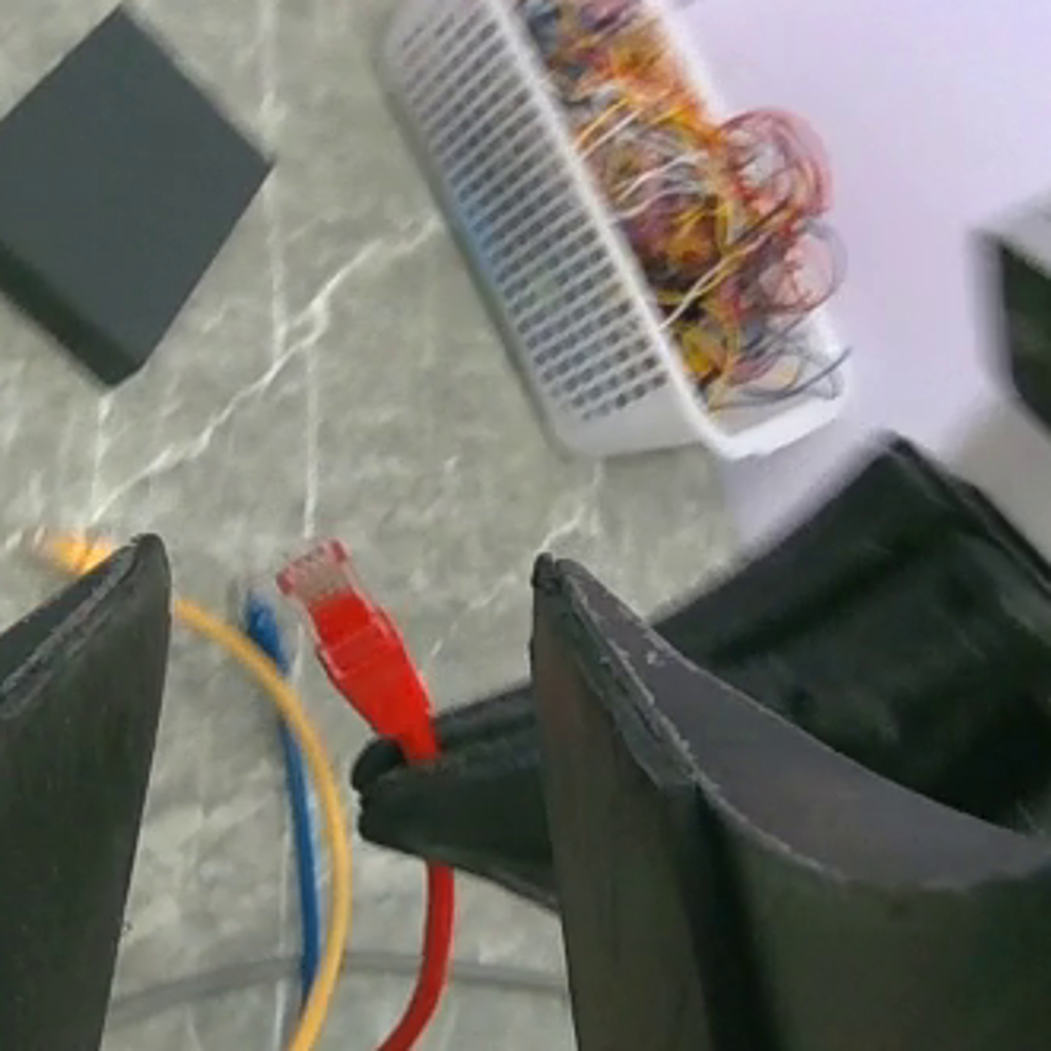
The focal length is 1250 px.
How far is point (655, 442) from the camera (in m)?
0.67
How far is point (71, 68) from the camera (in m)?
0.51
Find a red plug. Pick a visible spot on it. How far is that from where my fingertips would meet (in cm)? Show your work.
Where the fingertips would meet: at (349, 578), depth ≈ 14.9 cm
Red plug: at (363, 658), depth ≈ 20.2 cm
Ahead = object depth − fingertip depth = 20.2 − 14.9 = 5.3 cm
Right of the fingertips ≈ 0.0 cm
Down from the fingertips ≈ 1.9 cm
Straight-line distance = √(ahead² + right² + down²) = √(5.3² + 0.0² + 1.9²) = 5.6 cm
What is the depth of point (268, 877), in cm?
45.2
